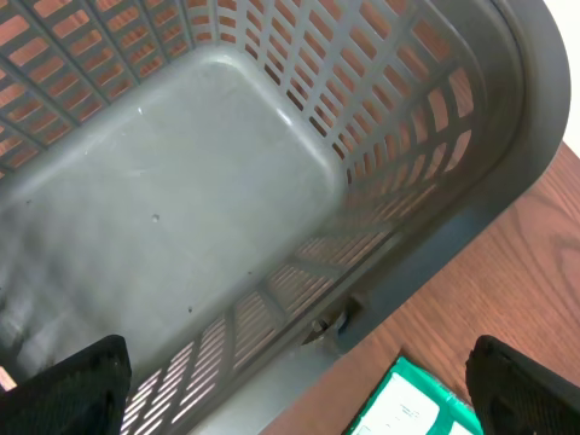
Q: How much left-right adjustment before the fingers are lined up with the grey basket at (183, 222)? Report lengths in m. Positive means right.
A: -0.118
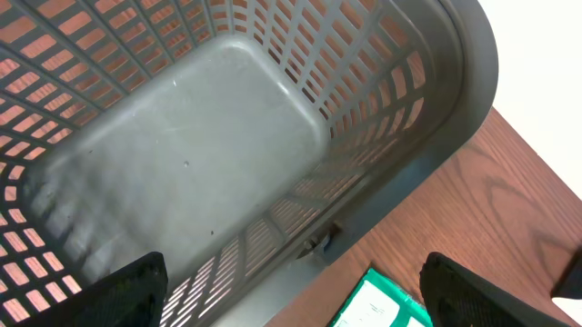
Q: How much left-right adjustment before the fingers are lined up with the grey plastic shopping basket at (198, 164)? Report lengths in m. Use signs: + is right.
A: -0.129
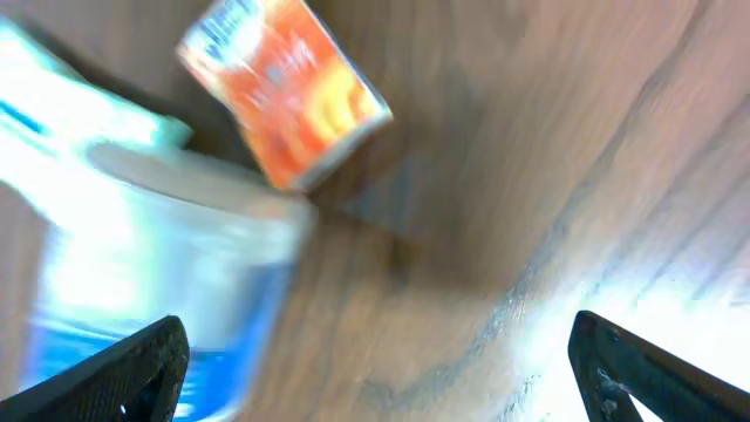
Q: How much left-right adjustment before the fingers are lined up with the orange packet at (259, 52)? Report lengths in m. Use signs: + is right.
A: -0.042
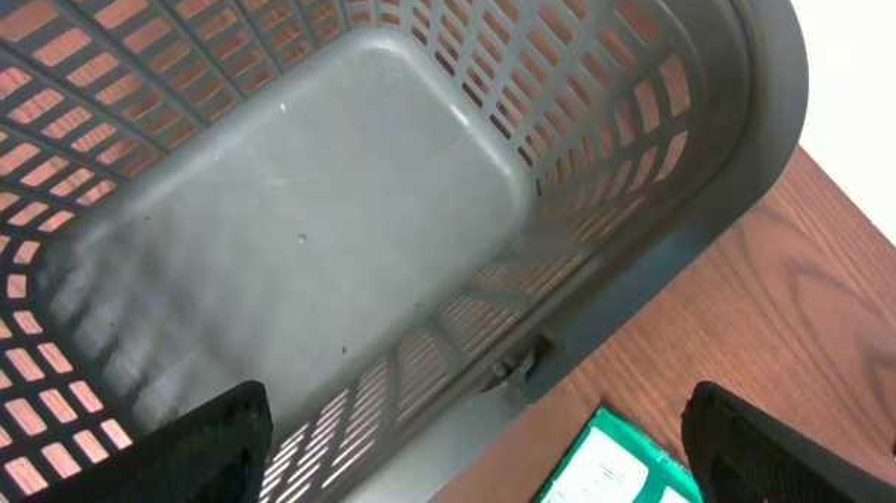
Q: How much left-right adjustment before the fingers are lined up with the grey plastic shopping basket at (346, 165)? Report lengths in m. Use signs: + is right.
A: -0.112
